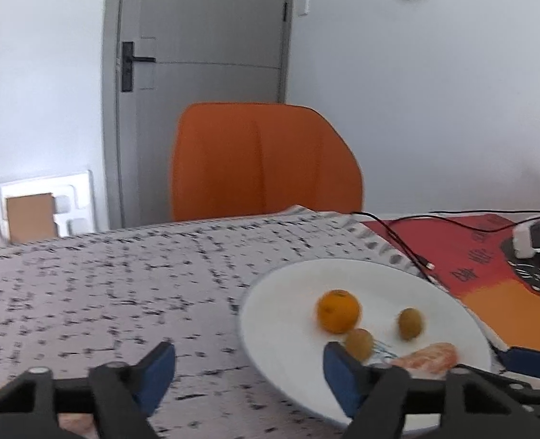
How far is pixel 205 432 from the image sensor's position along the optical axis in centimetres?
19.0

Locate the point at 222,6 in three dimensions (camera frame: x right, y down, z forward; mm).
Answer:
(-202, -998, 1434)

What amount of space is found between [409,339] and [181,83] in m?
1.500

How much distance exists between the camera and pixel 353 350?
248mm

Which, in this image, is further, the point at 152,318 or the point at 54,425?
the point at 152,318

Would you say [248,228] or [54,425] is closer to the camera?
[54,425]

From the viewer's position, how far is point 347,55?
1.246 meters

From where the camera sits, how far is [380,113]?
44.97 inches

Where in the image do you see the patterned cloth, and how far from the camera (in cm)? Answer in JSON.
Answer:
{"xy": [62, 290], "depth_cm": 30.8}

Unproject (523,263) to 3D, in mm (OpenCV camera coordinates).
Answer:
(436, 59, 494)

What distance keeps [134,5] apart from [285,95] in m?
0.849

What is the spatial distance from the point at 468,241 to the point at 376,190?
2.210 feet

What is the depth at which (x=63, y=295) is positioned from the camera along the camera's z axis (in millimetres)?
300

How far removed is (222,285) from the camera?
345 mm

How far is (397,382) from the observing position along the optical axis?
8.3 cm

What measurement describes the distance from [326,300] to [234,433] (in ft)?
0.437

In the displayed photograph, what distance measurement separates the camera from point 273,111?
2.708 feet
